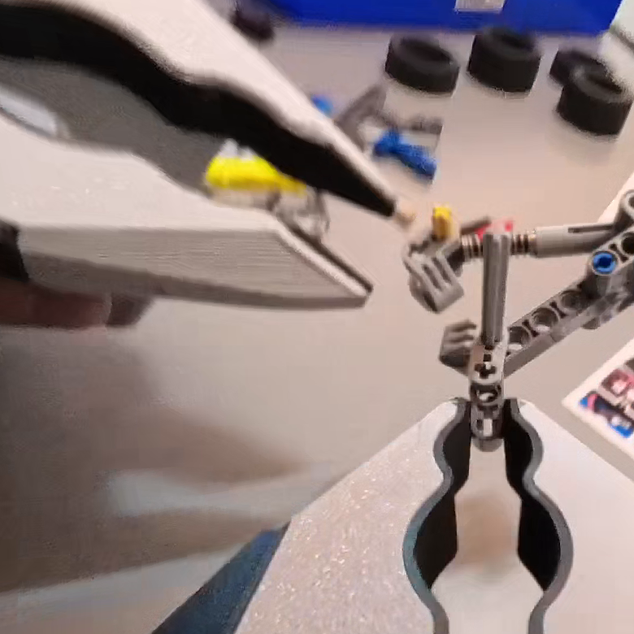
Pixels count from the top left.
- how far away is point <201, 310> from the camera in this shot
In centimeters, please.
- Depth: 25.5cm.
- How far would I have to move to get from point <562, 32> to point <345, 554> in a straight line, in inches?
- I'd say 21.1in.
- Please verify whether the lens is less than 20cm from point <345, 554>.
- Yep.
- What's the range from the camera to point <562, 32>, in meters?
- Its depth is about 0.526m.
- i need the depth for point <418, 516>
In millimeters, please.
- The depth is 92mm.
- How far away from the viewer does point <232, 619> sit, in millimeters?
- About 79mm from the camera.
